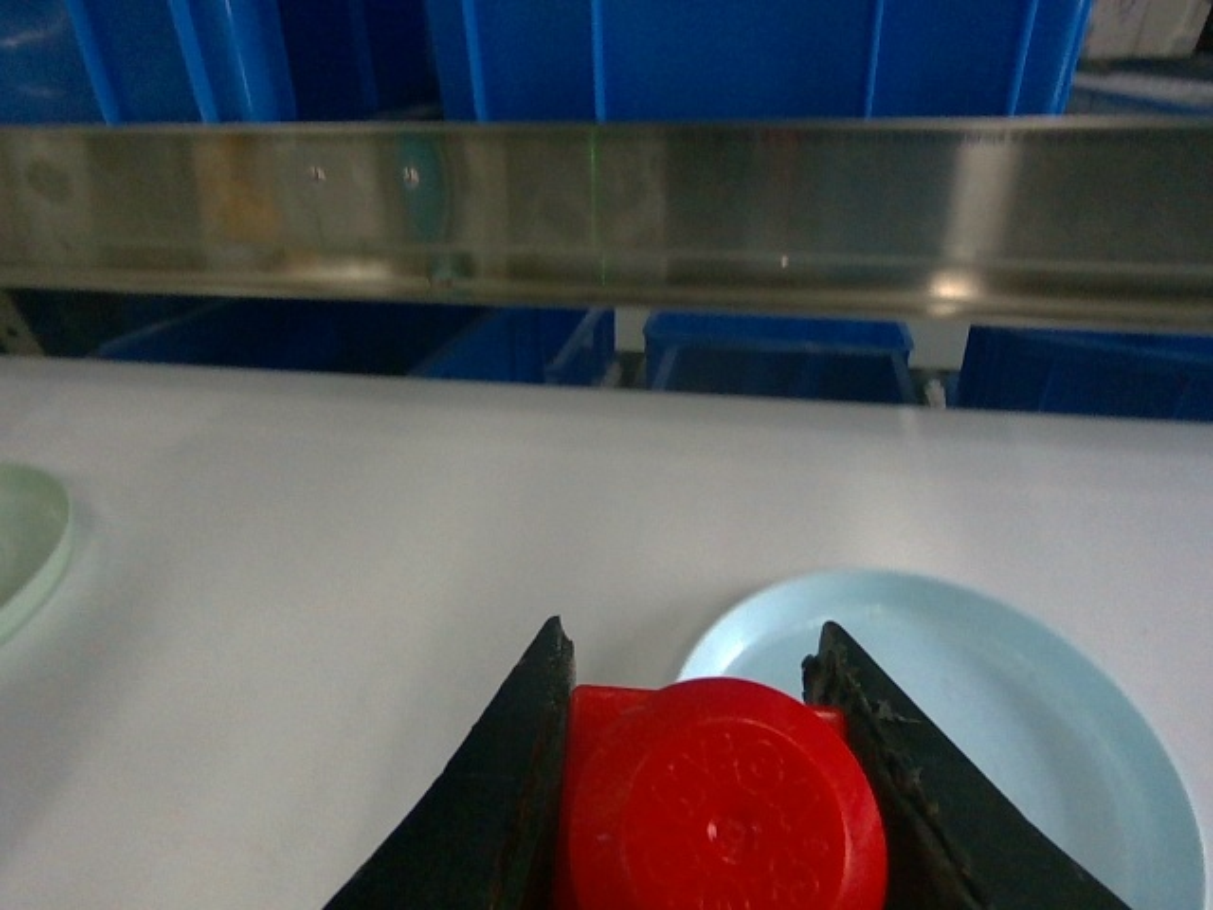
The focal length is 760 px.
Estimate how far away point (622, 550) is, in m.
0.397
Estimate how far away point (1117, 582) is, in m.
0.360
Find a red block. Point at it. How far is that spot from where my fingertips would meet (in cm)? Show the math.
Where the fingertips would meet: pixel (690, 639), depth: about 10.1 cm
Red block: pixel (721, 806), depth: about 6.6 cm
Forward = object depth - fingertip depth = 6.6 - 10.1 = -3.5 cm
Right of the fingertips: about 0.0 cm
Down from the fingertips: about 0.7 cm
Straight-line distance = sqrt(forward^2 + right^2 + down^2) = sqrt((-3.5)^2 + 0.0^2 + 0.7^2) = 3.6 cm
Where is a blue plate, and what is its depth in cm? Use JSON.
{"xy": [1024, 742], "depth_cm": 29.4}
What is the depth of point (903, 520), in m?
0.402
